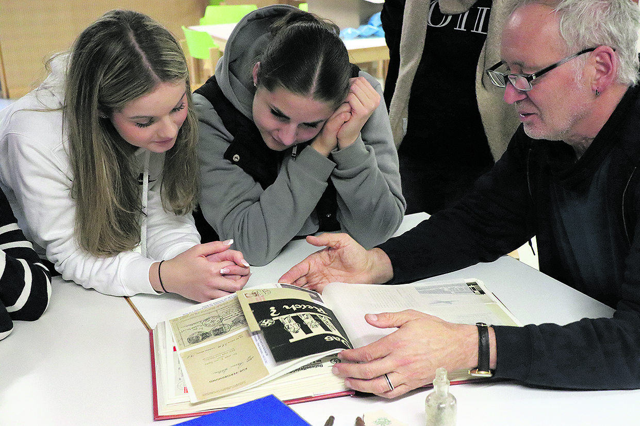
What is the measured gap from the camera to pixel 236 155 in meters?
1.53

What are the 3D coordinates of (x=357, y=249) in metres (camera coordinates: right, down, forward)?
(0.09, 0.08, 1.36)

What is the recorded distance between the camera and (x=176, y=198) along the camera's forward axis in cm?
146

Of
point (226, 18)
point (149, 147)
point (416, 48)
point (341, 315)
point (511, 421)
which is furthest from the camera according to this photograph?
point (226, 18)

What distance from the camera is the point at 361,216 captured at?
1595 mm

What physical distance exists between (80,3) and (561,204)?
5.69 meters

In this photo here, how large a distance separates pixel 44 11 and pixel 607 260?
19.2ft

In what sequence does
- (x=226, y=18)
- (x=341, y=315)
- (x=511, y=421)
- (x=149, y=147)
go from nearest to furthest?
(x=511, y=421)
(x=341, y=315)
(x=149, y=147)
(x=226, y=18)

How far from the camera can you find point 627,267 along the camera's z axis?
42.2 inches

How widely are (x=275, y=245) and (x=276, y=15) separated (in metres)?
0.61

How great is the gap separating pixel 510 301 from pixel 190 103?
86cm

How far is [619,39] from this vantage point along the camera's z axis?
45.6 inches

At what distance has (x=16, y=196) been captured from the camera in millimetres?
1335

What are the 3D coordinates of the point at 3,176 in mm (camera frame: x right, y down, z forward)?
(-725, -83, 1355)

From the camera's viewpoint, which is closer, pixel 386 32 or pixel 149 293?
pixel 149 293

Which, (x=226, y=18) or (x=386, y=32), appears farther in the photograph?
(x=226, y=18)

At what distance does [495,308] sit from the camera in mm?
1178

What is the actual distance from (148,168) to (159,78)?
0.29 metres

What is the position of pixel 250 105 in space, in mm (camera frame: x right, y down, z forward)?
(-179, -277, 1530)

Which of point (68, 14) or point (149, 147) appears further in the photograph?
point (68, 14)

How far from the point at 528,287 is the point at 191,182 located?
829 millimetres

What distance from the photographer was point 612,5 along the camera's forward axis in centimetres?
116

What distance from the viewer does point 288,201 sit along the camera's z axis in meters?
1.50
